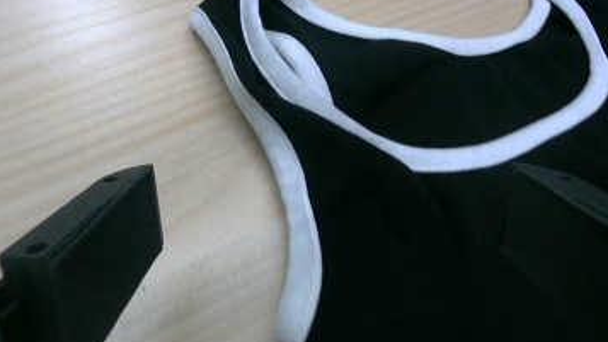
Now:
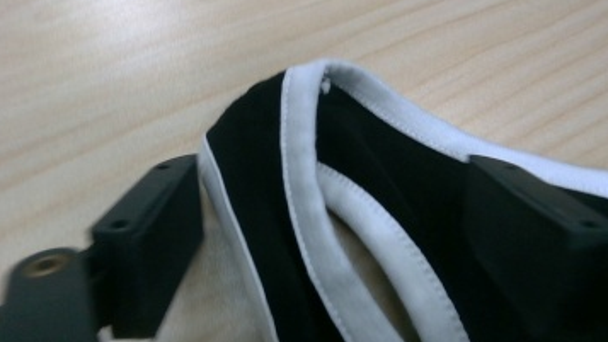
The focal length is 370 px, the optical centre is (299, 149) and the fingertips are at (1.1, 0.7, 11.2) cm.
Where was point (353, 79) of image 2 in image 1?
out of view
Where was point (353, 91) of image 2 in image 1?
[286, 0]
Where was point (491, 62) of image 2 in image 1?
out of view
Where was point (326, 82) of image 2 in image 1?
out of view
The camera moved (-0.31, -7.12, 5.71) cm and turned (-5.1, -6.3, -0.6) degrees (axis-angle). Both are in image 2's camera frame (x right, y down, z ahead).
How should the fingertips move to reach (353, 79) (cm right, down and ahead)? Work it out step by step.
Match in image 1: out of view, so can't triangulate
Depth ≈ 11.1 cm
Right of the camera = (x − centre x) × depth / focal length = (353 − 299) × 11.1 / 370 = 1.6 cm
Down from the camera = (y − centre y) × depth / focal length = (79 − 149) × 11.1 / 370 = -2.1 cm
Offset = (right, down, depth) − fingertips = (1.6, -2.1, 11.1) − (1.1, 0.7, 11.2) = (0.5, -2.8, -0.1) cm
Between the fingers? no
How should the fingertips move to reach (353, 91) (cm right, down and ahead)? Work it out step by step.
Match in image 1: (286, 0)
Lens distortion: small
Without the rotation = (286, 0) rotated by (5.1, 6.3, 0.6) degrees = (329, -40)
Shift in y = -40 − 91 = -131 px
Pixels from centre = -40 − 149 = -189 px
Depth = (focal length × move down − pixels from centre × move ahead) / shift = (370 × (-7.12) − (-189) × 5.71) / (-131) = (-2634.4 − (-1079.19)) / (-131) = -1555.21 / (-131) = 11.9 cm
Right of the camera = (x − centre x) × depth / focal length = (353 − 299) × 11.9 / 370 = 1.7 cm
Down from the camera = (y − centre y) × depth / focal length = (91 − 149) × 11.9 / 370 = -1.9 cm
Offset = (right, down, depth) − fingertips = (1.7, -1.9, 11.9) − (1.1, 0.7, 11.2) = (0.6, -2.6, 0.7) cm
Between the fingers? no
